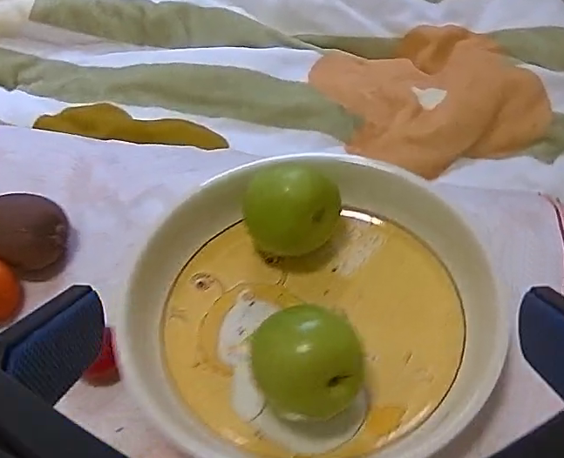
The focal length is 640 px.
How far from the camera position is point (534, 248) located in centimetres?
37.5

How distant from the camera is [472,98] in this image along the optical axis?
703 millimetres

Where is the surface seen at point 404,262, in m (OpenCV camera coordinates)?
(0.069, 0.020, 0.368)

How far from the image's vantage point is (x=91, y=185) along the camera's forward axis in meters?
0.429

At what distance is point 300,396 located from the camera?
292 millimetres

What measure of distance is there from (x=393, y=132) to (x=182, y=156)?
311mm

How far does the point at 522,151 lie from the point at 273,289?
0.423 metres

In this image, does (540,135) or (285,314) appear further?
(540,135)

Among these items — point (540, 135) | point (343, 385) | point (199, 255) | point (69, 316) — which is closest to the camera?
point (69, 316)

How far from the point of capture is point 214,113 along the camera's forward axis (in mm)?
731

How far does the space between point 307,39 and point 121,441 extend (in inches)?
24.21

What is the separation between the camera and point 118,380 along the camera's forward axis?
340 millimetres

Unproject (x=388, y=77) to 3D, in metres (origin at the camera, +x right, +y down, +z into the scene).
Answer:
(0.126, -0.179, 0.752)

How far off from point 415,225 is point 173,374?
16.1 centimetres

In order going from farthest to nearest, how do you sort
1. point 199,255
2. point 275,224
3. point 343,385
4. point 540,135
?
point 540,135, point 199,255, point 275,224, point 343,385

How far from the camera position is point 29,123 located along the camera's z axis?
2.508 feet

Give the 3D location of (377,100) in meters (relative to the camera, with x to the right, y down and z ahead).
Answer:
(0.109, -0.145, 0.724)

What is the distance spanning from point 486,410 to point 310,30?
609 mm

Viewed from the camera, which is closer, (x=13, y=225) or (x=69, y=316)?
(x=69, y=316)

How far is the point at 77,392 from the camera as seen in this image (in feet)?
1.100

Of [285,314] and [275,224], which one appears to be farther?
[275,224]

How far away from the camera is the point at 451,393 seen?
313 mm

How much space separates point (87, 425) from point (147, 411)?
54mm
